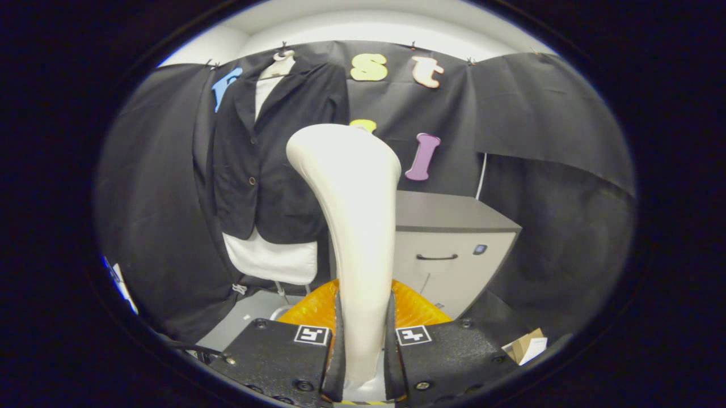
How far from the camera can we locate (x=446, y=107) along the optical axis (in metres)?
0.812

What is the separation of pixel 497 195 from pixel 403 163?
562 millimetres

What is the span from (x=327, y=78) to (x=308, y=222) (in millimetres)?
461

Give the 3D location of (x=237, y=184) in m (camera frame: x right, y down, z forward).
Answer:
(-0.345, -0.066, 0.391)

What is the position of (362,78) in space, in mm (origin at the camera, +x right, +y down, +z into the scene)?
(-32, -775, 731)

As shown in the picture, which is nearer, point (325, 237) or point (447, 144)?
point (325, 237)

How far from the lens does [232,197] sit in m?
0.395

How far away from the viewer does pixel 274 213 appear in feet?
1.389

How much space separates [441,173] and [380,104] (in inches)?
21.50

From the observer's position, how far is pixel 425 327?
2.50 inches

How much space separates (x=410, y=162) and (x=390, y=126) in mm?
249

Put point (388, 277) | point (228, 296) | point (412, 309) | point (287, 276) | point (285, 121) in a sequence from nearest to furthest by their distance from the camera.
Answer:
point (412, 309) < point (388, 277) < point (285, 121) < point (287, 276) < point (228, 296)

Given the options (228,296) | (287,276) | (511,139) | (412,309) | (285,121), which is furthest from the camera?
(228,296)

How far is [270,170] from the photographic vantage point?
0.400m

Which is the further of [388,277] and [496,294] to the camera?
[496,294]

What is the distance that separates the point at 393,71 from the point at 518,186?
95.0 cm

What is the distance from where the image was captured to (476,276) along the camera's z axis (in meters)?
0.449

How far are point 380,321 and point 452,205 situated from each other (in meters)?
0.498

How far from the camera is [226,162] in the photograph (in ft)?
1.237

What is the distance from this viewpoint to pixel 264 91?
1.149ft

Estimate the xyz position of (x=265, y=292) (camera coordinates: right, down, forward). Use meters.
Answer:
(-0.823, 0.793, 1.126)

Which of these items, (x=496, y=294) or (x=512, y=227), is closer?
(x=512, y=227)

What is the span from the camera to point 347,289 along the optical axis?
0.338 ft
